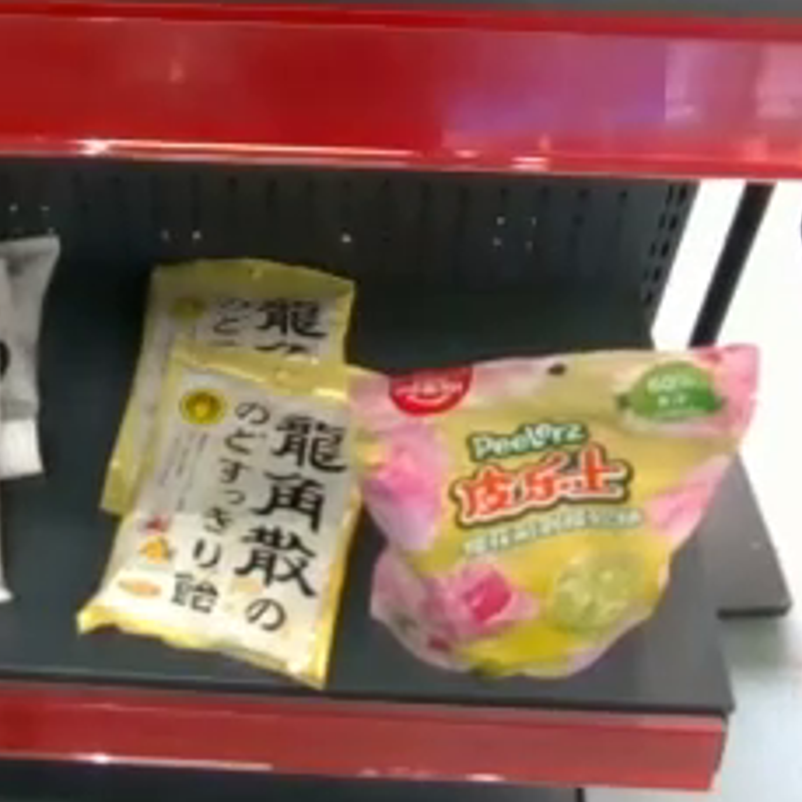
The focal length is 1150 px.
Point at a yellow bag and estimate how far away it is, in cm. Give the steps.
Pixel: (222, 579)
Edge pixels: (142, 482), (350, 530)
Apparent span = sqrt((350 - 142)^2 + (530 - 482)^2) = 213 px
True span ≈ 11.9 cm
Depth = focal length * true span / apparent span = 1150 * 11.9 / 213 = 64.2 cm
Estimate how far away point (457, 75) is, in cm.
27.9
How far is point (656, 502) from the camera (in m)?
0.529
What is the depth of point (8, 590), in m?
0.626
